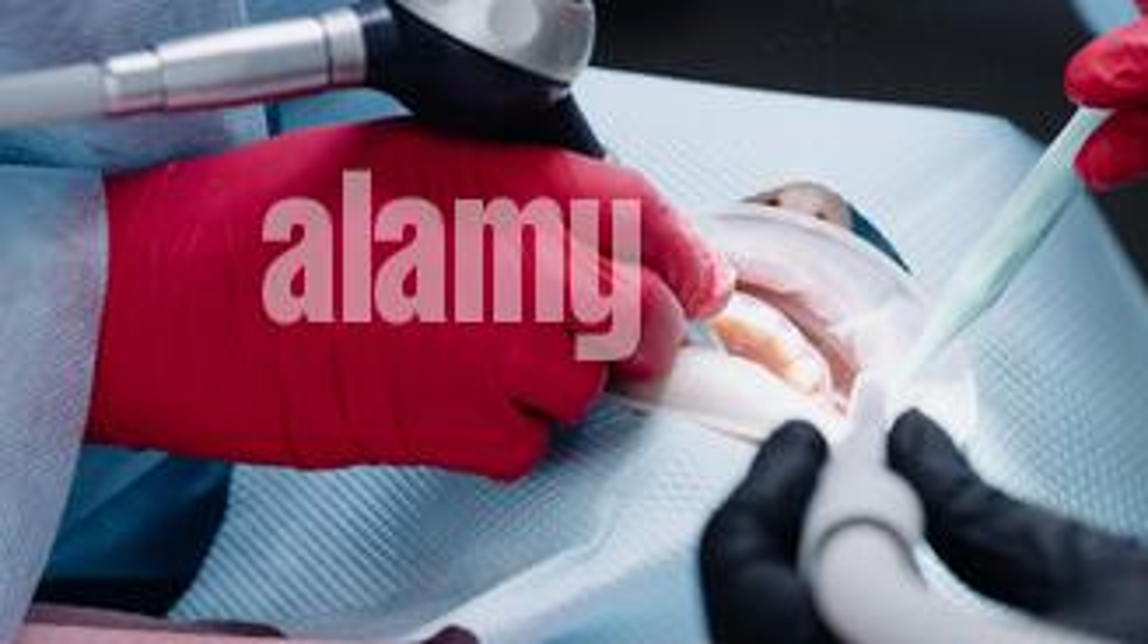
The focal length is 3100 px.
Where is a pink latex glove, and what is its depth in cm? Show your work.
Position in the image: (365, 369)
Edges: (106, 327), (729, 285)
Span in the image = √((729 − 106)² + (327 − 285)²) = 624 px
Physical span ≈ 17.0 cm
Distance = focal length × physical span / span in the image = 3100 × 17.0 / 624 = 84.5 cm
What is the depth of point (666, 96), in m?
1.012
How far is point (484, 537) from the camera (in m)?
0.870
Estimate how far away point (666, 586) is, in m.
0.838
